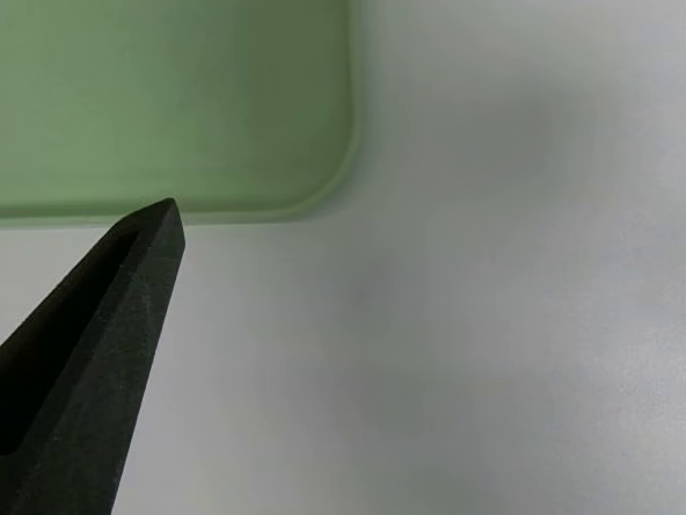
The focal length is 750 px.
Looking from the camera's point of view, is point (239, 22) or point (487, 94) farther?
point (239, 22)

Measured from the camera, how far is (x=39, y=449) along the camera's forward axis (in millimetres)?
82

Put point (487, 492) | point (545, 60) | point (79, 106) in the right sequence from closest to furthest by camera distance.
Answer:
point (545, 60) < point (487, 492) < point (79, 106)

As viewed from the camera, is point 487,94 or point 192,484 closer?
point 487,94

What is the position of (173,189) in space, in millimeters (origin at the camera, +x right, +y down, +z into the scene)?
(-63, -25, 287)

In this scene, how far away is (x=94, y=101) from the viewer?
292 millimetres

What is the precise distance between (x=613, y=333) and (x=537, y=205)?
0.166 ft

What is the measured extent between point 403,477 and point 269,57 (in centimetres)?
16.1

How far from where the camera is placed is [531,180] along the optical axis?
250 mm

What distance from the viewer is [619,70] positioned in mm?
237

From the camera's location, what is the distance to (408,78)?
0.258 meters

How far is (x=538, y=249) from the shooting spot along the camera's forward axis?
25.3 centimetres

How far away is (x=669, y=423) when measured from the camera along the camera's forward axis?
0.248m

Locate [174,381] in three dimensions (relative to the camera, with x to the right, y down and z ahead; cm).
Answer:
(-6.5, 4.8, 30.1)

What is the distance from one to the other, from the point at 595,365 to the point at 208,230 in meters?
0.149

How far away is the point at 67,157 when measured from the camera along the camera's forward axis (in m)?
0.298

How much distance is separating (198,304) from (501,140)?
129 millimetres

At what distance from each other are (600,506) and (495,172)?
124 millimetres

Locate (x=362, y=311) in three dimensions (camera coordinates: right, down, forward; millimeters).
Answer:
(7, 20, 274)

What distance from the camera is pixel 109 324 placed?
10.1 centimetres

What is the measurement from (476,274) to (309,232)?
0.205ft

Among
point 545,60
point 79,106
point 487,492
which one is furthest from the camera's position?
point 79,106

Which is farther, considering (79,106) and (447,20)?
(79,106)
